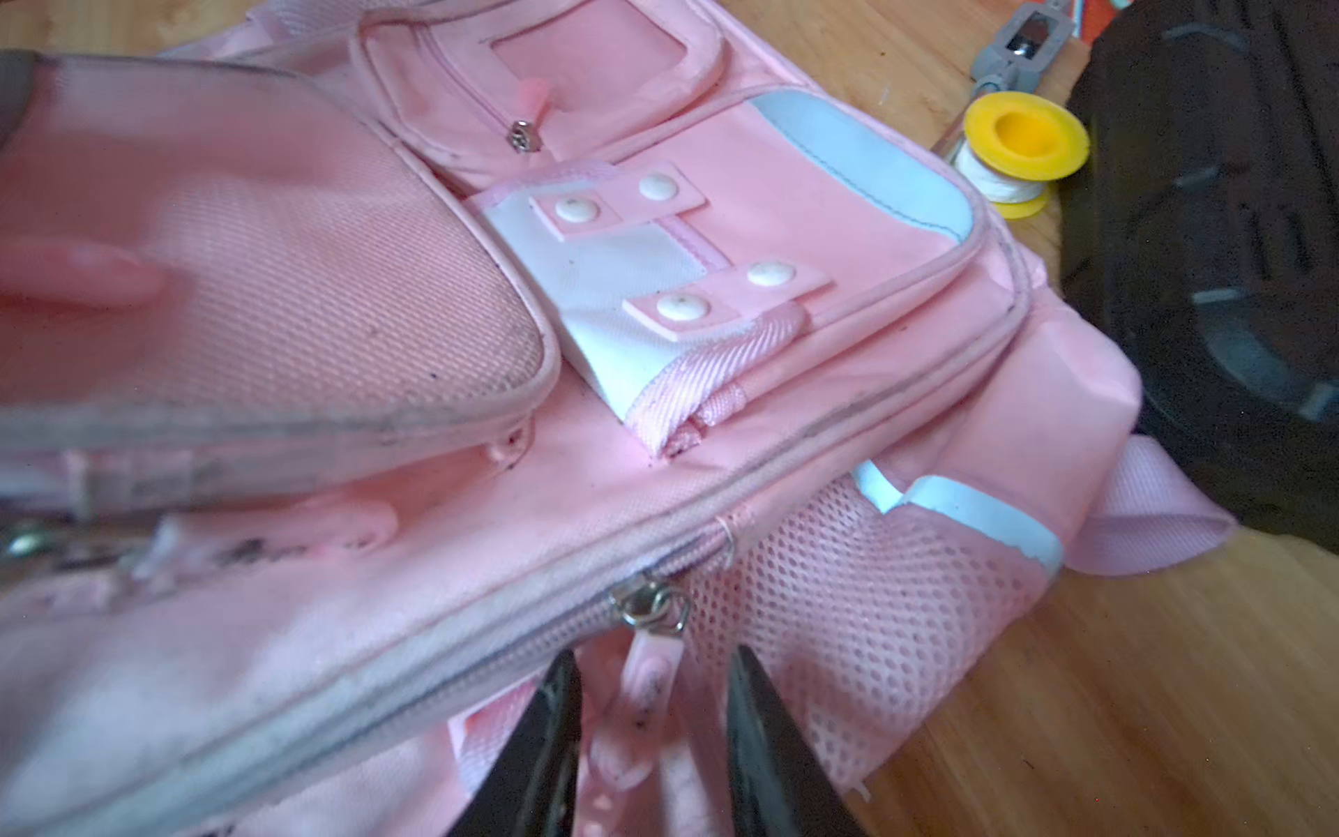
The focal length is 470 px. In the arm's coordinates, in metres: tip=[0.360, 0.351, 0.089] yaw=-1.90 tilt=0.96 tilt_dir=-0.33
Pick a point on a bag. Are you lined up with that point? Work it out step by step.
Bag: at (724, 405)
Where the gripper would land if lowered vertically: (649, 672)
Gap right in the picture ≈ 0.018 m
Gap up in the picture ≈ 0.050 m
Picture right, in the arm's axes = (cos(yaw), sin(yaw)) = (cos(-1.90), sin(-1.90)) = (-0.323, -0.946)
Picture up, in the arm's axes = (-sin(yaw), cos(yaw)) = (0.946, -0.323)
Move = gap right × picture right + gap up × picture up = 0.018 × (-0.323, -0.946) + 0.050 × (0.946, -0.323) = (0.041, -0.033) m
Goal = tip + move = (0.360, 0.351) + (0.041, -0.033) = (0.401, 0.318) m
Distance to move = √(0.041² + (-0.033)²) = 0.053 m
Lined up (within 0.02 m)? 0.053 ≥ 0.02, so no
